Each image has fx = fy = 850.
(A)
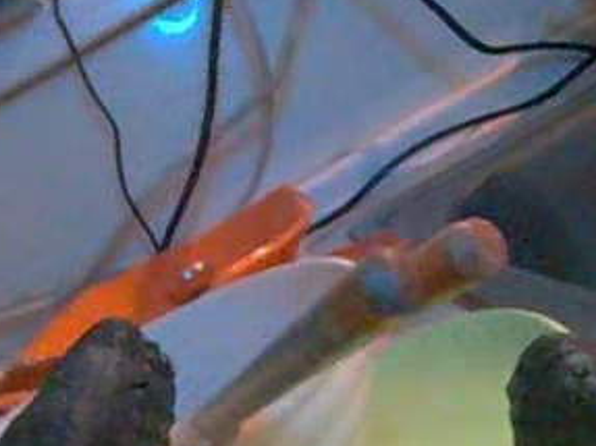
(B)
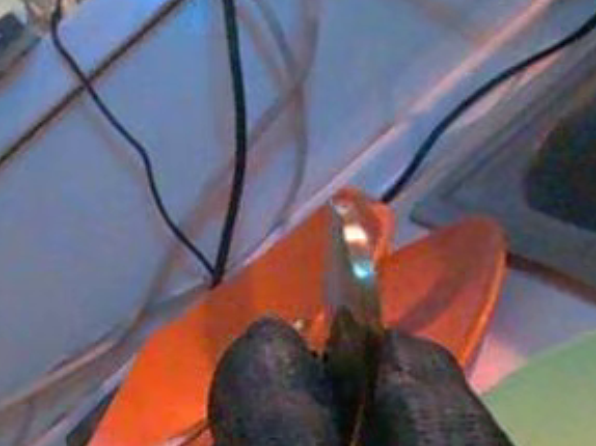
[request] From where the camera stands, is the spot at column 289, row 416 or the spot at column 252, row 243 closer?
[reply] spot at column 289, row 416
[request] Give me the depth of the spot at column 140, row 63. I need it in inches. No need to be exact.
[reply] 21
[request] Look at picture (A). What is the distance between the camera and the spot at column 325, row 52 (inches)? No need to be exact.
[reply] 24
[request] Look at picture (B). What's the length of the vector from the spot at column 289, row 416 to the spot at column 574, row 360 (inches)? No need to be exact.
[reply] 8
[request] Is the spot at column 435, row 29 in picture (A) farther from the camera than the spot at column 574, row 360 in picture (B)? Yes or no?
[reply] Yes.
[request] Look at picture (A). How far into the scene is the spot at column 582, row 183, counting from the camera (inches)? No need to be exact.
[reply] 22
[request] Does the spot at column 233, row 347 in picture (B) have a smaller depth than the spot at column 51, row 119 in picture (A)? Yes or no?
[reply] Yes.
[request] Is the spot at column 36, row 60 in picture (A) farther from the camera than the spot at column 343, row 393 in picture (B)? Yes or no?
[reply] Yes.
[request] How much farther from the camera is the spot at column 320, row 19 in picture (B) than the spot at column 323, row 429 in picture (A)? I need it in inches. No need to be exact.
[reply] 14
